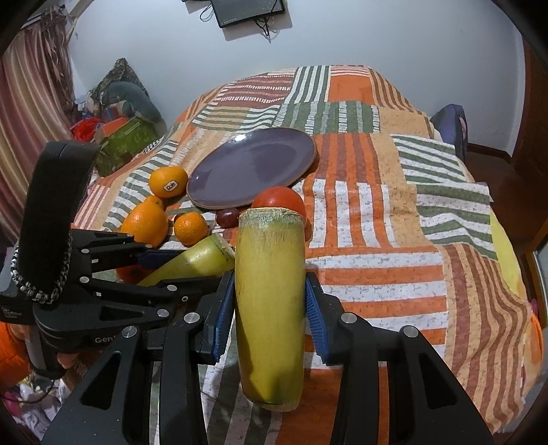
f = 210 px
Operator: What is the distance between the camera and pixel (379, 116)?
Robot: Its depth is about 34.9cm.
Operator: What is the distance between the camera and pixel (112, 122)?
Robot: Its depth is about 107.2cm.
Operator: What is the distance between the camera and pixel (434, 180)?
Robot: Its depth is about 20.4cm.
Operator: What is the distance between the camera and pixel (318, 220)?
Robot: Its depth is about 20.6cm.
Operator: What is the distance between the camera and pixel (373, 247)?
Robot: Its depth is about 15.4cm.
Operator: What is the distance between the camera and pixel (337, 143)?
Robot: Its depth is about 29.0cm.
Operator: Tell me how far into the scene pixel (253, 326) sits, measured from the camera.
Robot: 9.2cm or so.
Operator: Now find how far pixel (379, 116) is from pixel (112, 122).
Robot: They're about 161.1cm apart.
